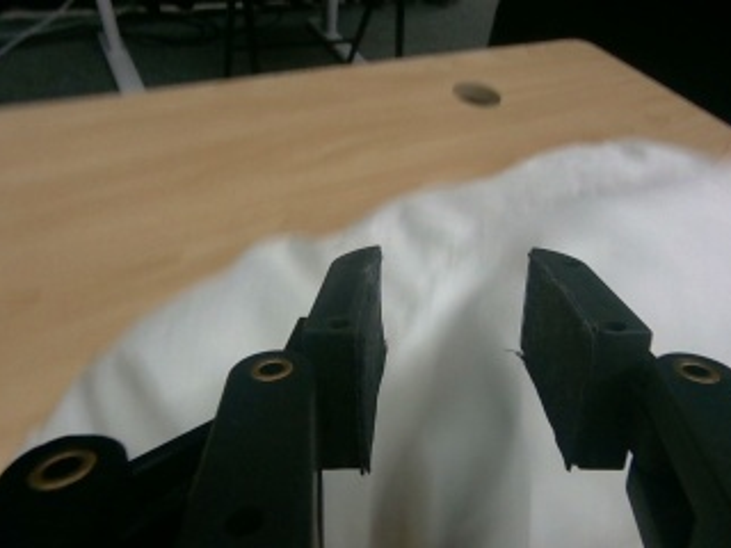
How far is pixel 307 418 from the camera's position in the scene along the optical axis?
62 mm

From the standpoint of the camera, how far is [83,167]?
35.9cm

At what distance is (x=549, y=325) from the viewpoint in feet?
0.296

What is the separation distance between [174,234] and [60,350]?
0.094m

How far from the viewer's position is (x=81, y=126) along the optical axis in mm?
392

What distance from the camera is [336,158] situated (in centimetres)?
39.2

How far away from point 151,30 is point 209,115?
1806 mm

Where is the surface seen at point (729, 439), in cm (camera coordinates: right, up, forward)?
(4.1, -1.9, 5.2)

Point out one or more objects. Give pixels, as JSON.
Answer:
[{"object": "cloth", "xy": [631, 229]}]

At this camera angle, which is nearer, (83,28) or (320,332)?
(320,332)

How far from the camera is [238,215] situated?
336 mm

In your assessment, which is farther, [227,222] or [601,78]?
[601,78]

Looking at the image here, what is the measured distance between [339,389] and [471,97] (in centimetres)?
46.9

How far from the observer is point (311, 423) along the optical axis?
2.42 inches

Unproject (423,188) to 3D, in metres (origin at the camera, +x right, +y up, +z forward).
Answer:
(0.045, 0.065, 0.374)

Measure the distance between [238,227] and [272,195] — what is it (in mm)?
39

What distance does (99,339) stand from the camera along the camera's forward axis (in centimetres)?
26.4
